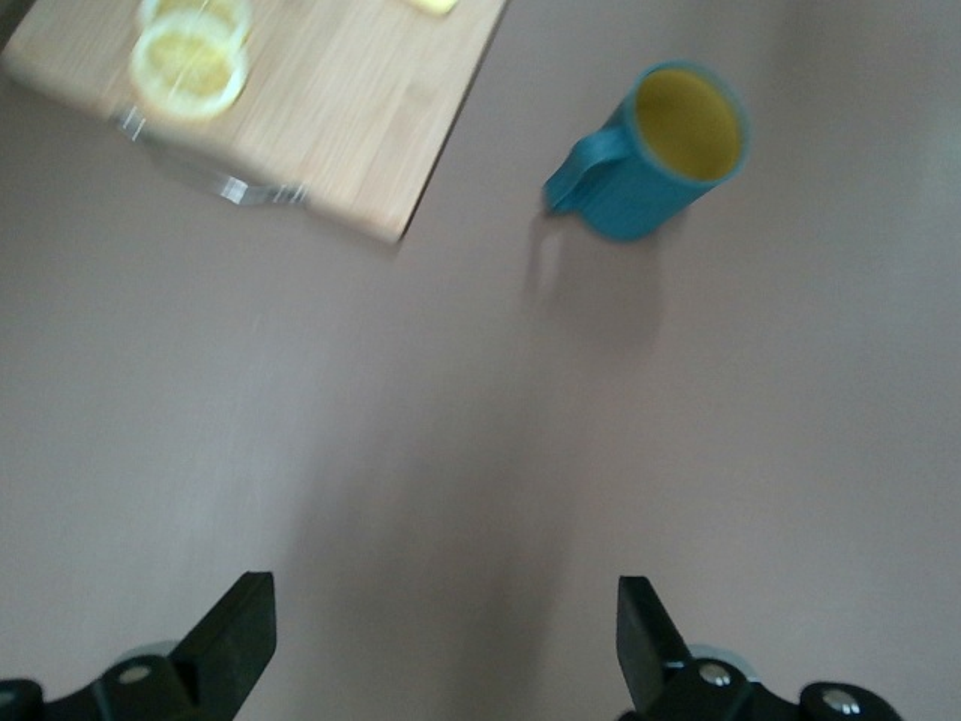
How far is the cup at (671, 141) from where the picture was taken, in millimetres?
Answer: It's about 413 millimetres away.
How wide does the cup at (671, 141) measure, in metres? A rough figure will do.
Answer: I'd say 0.07 metres.
